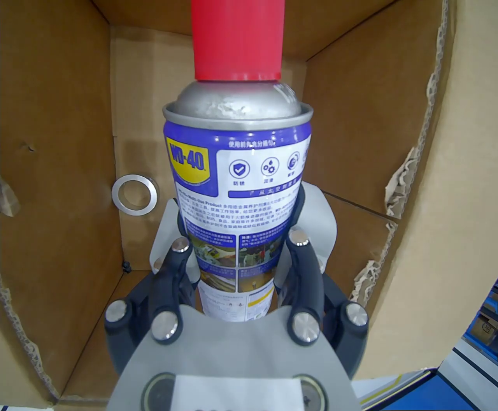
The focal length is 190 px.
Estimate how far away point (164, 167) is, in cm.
22.4
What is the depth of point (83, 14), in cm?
12.9
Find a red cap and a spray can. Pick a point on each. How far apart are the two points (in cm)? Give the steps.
Red cap: pixel (236, 39), depth ~ 5.6 cm
Spray can: pixel (236, 156), depth ~ 6.2 cm
Difference across the image ~ 3.6 cm
Depth difference = 6.2 - 5.6 = 0.6 cm
Distance = sqrt(difference across the image**2 + depth difference**2) = sqrt(3.6**2 + 0.6**2) = 3.6 cm
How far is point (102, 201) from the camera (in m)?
0.19
